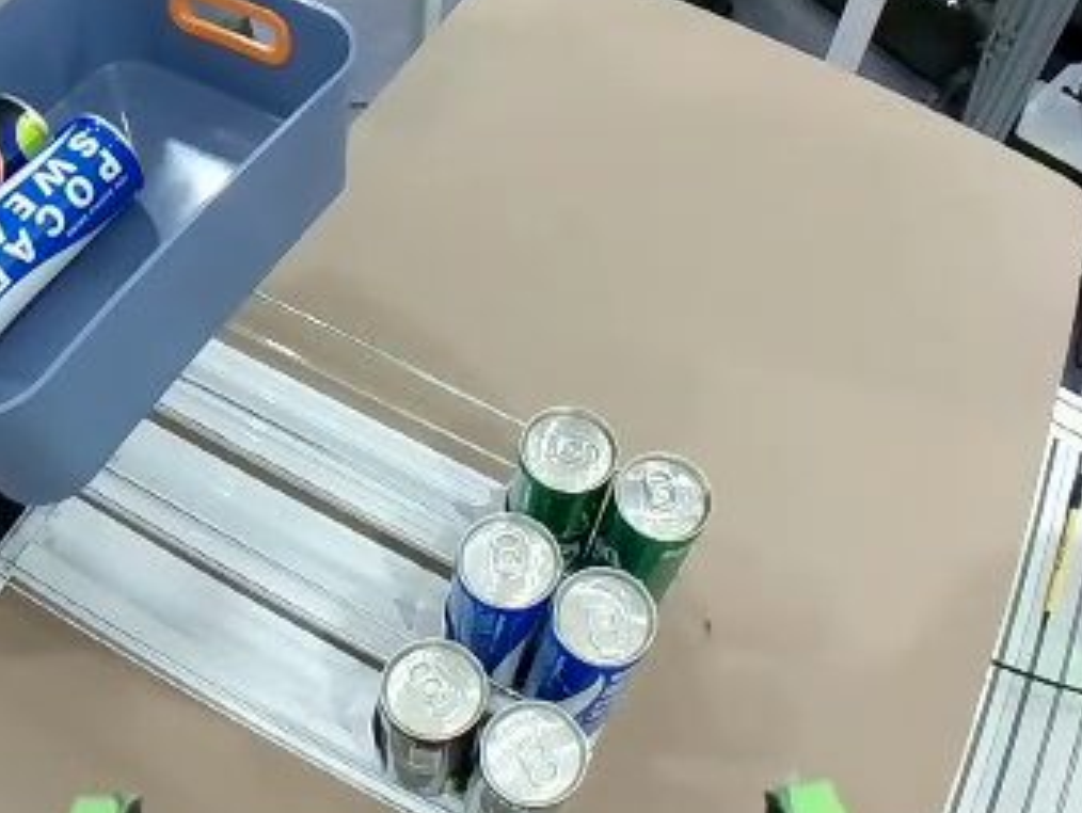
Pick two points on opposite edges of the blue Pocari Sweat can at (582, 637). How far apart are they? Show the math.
True size ≈ 4.8 cm
Edge pixels: (549, 617), (634, 668)
Size in the image = √((634 − 549)² + (668 − 617)²) = 99 px
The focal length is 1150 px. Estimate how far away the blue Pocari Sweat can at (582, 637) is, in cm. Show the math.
Distance = focal length × true size ÷ size in the image = 1150 × 4.8 ÷ 99 = 55.8 cm
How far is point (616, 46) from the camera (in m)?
0.973
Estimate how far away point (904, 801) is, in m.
0.653
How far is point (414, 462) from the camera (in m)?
0.739
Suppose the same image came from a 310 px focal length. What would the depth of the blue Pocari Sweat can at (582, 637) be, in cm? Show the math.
Distance = focal length × true size ÷ size in the image = 310 × 4.8 ÷ 99 = 15.0 cm
